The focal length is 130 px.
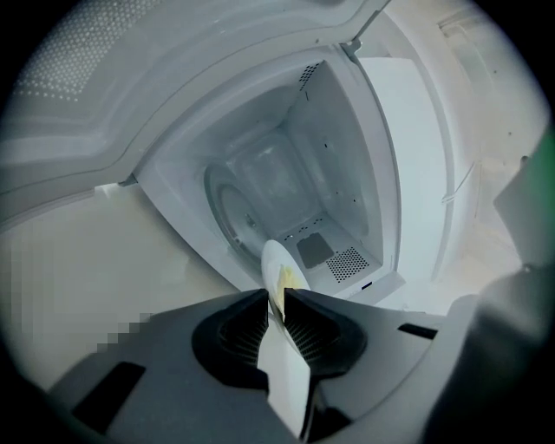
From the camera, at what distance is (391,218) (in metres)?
0.142

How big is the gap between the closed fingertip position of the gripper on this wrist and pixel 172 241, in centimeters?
13.9

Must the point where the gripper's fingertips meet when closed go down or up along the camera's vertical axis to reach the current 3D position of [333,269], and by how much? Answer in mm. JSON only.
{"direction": "down", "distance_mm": 37}

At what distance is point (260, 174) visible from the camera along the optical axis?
13.98 inches

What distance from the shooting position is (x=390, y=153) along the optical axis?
0.340 feet

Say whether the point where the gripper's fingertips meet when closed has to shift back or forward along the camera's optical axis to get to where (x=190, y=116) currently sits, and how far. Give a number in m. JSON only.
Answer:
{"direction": "back", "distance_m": 0.029}

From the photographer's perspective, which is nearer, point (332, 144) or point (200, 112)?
point (200, 112)

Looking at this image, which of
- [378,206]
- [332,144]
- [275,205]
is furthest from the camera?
[275,205]

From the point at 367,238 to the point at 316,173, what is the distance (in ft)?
0.659

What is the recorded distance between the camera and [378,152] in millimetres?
105

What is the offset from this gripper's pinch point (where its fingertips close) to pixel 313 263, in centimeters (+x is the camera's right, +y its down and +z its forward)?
(7.4, 3.4, 17.1)

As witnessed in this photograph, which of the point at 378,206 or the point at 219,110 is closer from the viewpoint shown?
the point at 219,110

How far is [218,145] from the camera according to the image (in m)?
0.211

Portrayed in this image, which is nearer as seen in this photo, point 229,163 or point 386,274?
point 386,274

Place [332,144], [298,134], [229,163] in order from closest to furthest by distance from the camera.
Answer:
[332,144] → [298,134] → [229,163]

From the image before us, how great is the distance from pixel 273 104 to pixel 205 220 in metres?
0.193

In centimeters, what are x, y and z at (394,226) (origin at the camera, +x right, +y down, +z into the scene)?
(16.5, 0.4, 14.8)

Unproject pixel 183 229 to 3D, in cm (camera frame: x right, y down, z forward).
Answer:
(-10.2, 0.6, 12.5)

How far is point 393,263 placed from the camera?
187 millimetres

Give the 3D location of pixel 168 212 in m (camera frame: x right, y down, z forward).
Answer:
(-0.114, -0.012, 0.115)

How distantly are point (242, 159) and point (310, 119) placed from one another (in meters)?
0.213

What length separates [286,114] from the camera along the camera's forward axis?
0.723 ft

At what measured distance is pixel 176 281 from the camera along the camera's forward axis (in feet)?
0.372

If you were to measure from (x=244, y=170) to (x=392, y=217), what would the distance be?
345 mm

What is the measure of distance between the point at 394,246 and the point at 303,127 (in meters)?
0.268

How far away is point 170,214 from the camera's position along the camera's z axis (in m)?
0.116
